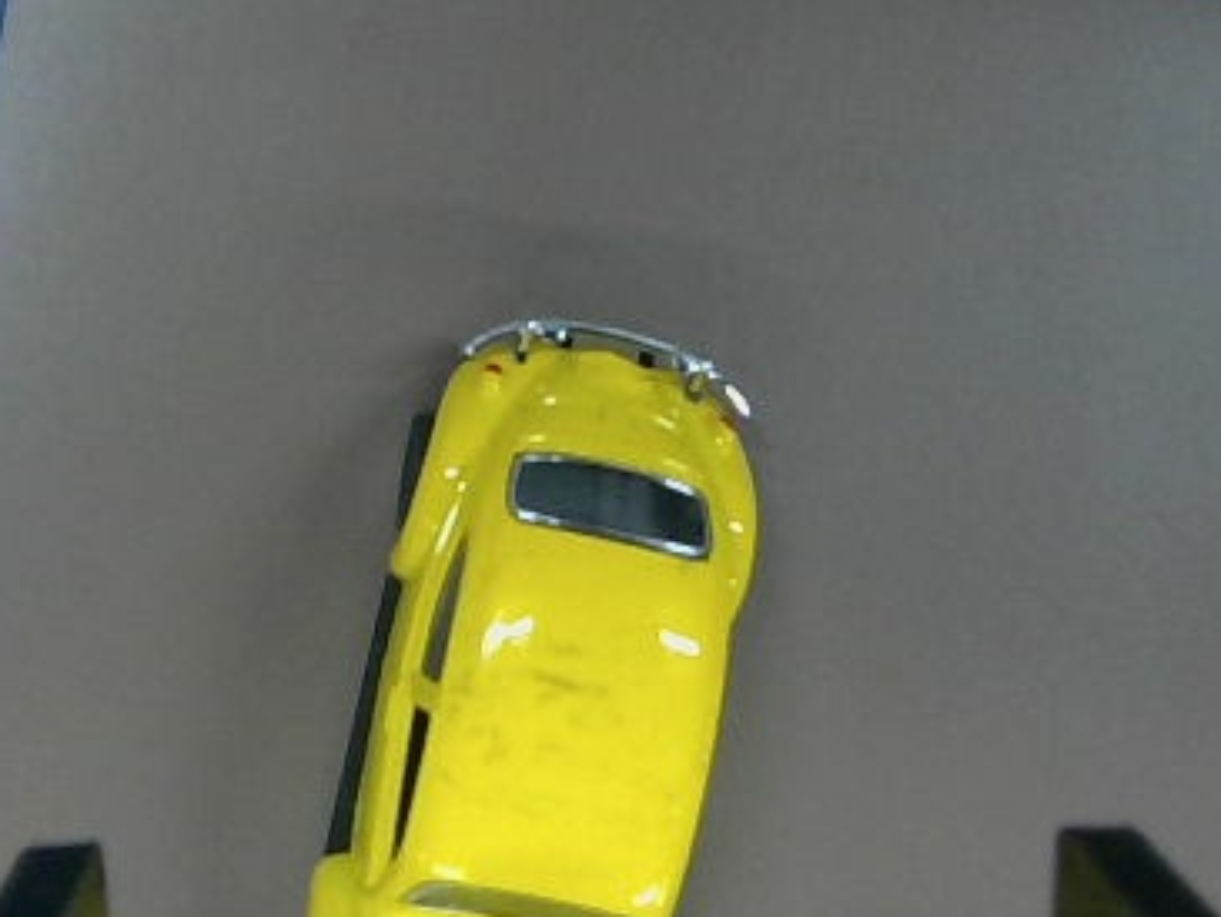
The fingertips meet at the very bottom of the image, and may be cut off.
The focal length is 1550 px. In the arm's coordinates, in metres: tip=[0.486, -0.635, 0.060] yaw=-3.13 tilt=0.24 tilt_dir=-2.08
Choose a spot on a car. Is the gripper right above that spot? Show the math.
Car: pixel (570, 563)
Where the gripper would land: (535, 832)
Error right in the picture ~ 0.004 m
Error up in the picture ~ 0.032 m
Picture right, in the arm's axes = (cos(yaw), sin(yaw)) = (cos(-3.13), sin(-3.13)) = (-1.000, -0.012)
Picture up, in the arm's axes = (-sin(yaw), cos(yaw)) = (0.012, -1.000)
Move = error right * picture right + error up * picture up = 0.004 * (-1.000, -0.012) + 0.032 * (0.012, -1.000) = (-0.004, -0.032) m
Goal = tip + move = (0.486, -0.635) + (-0.004, -0.032) = (0.482, -0.667) m
Distance to move = sqrt((-0.004)**2 + (-0.032)**2) = 0.032 m
Lined up (within 0.02 m)? 0.032 >= 0.02, so no
